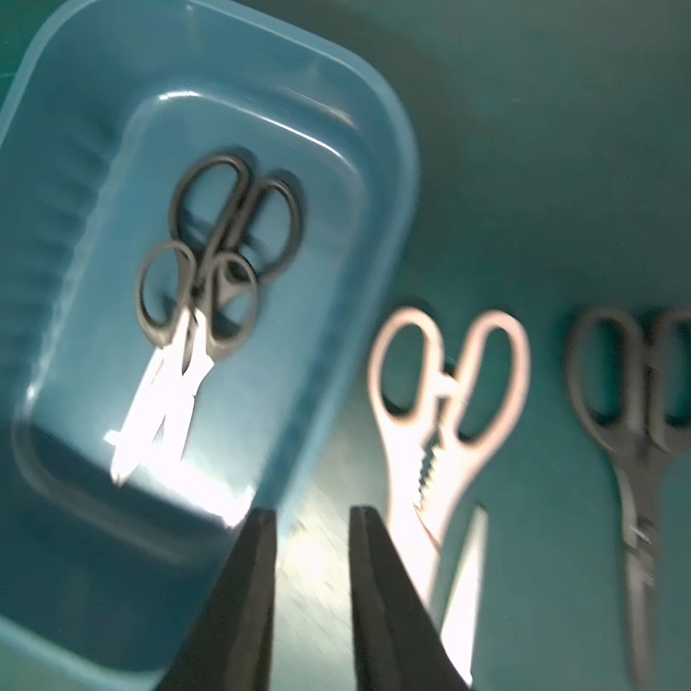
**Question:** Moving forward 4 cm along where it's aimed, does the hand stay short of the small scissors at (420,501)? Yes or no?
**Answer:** yes

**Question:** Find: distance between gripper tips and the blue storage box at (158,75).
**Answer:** 20.9 cm

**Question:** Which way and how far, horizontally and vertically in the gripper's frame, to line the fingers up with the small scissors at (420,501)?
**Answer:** 6.6 cm right, then 10.0 cm down

